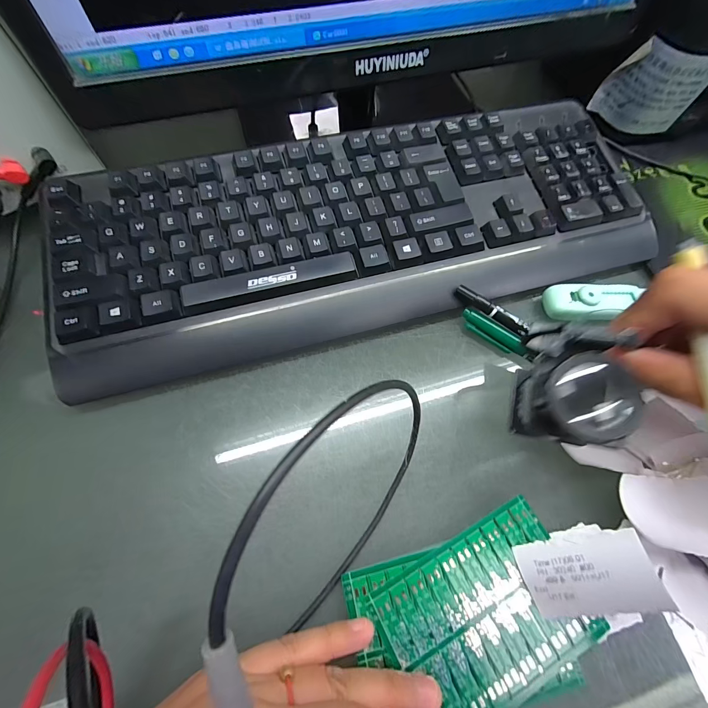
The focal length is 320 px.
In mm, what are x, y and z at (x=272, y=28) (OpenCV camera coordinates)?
(-52, -208, 205)

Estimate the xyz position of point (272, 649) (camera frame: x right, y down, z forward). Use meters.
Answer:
(-0.036, 0.130, 0.142)

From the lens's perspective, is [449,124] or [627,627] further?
[449,124]

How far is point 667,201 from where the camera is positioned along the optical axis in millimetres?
301

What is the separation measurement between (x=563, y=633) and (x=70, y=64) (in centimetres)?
41.5

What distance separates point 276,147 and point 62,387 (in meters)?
0.215

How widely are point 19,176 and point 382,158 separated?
0.259 meters

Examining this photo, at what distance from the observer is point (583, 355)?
144mm

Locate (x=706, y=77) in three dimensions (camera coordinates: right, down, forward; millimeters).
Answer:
(298, -234, 272)

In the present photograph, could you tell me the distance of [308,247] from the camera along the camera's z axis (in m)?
0.219

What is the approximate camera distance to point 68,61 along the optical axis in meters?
0.191

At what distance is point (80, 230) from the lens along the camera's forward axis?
0.211m

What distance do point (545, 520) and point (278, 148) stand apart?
1.016 ft

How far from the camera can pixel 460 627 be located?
0.525 feet

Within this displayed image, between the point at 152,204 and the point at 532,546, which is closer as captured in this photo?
the point at 532,546

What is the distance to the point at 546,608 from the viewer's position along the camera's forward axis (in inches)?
6.31

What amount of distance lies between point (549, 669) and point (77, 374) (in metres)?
0.298

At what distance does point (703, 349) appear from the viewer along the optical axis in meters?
0.136

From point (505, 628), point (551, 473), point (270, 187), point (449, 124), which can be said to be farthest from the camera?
point (449, 124)

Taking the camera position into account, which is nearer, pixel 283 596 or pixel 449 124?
pixel 283 596

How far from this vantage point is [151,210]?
0.219 meters

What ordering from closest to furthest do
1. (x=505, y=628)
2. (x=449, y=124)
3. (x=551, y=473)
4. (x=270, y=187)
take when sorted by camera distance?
(x=505, y=628), (x=551, y=473), (x=270, y=187), (x=449, y=124)

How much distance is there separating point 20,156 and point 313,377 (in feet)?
0.854
